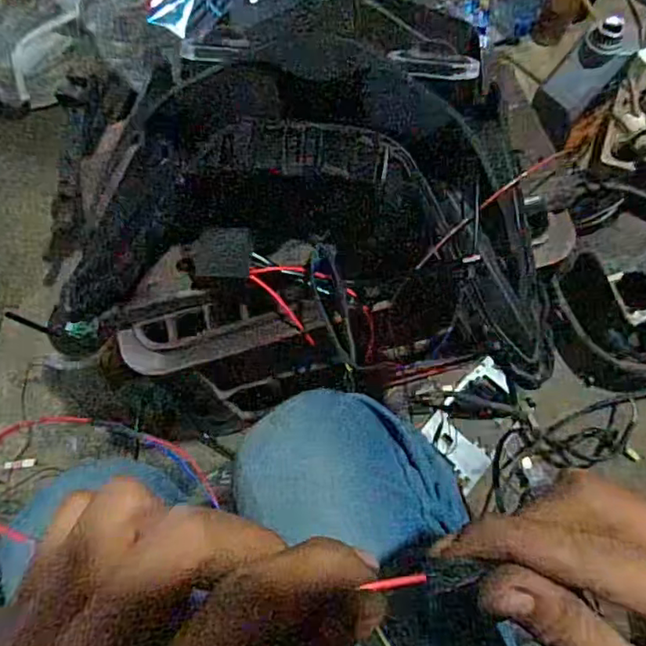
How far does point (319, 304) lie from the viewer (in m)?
0.486

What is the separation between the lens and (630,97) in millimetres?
786

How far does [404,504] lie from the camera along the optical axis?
0.357 meters

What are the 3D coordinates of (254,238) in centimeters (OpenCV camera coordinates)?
(-5.8, -7.3, 48.3)

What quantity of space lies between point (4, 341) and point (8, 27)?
0.535 m

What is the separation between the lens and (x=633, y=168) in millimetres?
789

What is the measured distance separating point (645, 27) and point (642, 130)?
31.3 cm

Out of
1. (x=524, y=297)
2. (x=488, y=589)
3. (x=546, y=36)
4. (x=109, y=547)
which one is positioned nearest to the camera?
(x=109, y=547)

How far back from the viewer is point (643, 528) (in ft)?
0.652

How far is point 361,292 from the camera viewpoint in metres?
0.492

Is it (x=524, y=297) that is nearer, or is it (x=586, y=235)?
(x=524, y=297)

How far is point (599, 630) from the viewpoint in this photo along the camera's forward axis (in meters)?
0.188

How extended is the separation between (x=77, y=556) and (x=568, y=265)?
0.678 meters

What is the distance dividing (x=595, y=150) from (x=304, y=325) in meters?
0.566

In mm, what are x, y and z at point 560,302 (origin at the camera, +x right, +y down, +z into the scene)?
(297, -28, 714)

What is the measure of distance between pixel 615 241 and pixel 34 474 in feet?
2.630

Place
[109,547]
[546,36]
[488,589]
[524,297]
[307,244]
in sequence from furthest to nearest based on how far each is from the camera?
[546,36] → [307,244] → [524,297] → [488,589] → [109,547]

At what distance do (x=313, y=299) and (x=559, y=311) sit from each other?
0.382 metres

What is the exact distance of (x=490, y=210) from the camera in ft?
1.300

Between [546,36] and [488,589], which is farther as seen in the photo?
[546,36]

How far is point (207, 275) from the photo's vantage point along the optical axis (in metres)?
0.491

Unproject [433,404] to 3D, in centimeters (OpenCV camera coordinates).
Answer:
(14.0, 9.9, 72.9)

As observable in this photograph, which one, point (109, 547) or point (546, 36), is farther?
point (546, 36)
